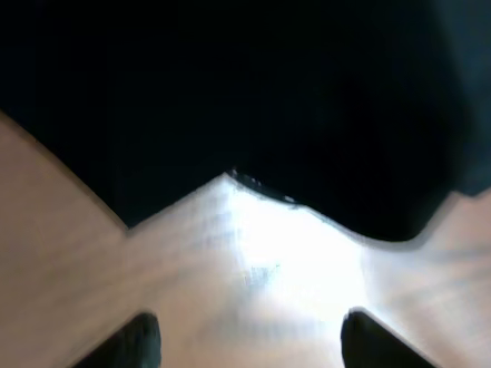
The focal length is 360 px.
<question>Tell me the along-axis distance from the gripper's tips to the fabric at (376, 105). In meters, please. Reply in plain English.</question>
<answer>Moving straight along its axis, the tool tip reaches the level of the fabric at (376, 105) after 0.063 meters.</answer>
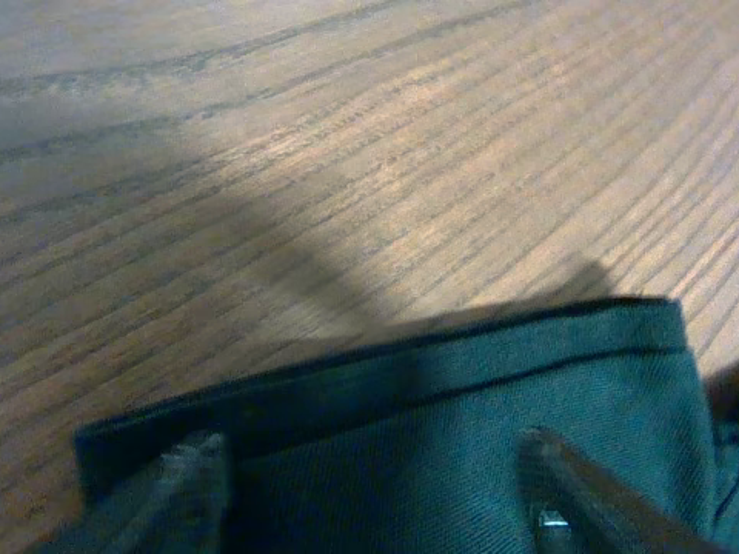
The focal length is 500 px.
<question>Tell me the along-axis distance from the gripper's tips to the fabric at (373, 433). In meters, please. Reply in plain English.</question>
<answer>Moving straight along its axis, the tool tip reaches the level of the fabric at (373, 433) after 0.015 meters.</answer>
